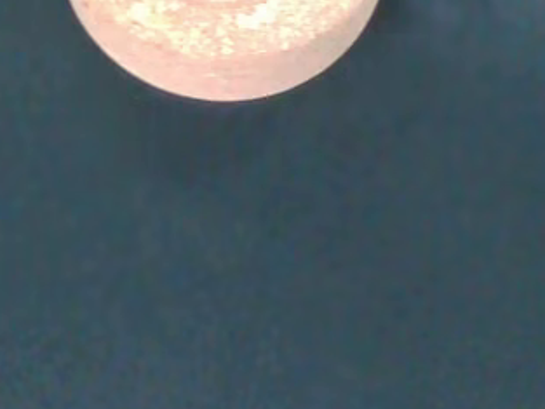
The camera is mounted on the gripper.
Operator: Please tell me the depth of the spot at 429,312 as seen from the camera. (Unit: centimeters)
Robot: 24.2 centimeters.
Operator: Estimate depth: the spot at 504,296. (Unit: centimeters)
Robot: 24.3 centimeters.
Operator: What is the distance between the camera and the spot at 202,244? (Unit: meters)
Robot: 0.243 meters.
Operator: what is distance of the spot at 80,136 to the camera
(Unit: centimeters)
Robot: 24.6 centimeters.
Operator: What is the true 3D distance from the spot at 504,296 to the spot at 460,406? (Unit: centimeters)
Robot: 2.7 centimeters.
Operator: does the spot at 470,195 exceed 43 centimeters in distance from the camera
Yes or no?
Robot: No.
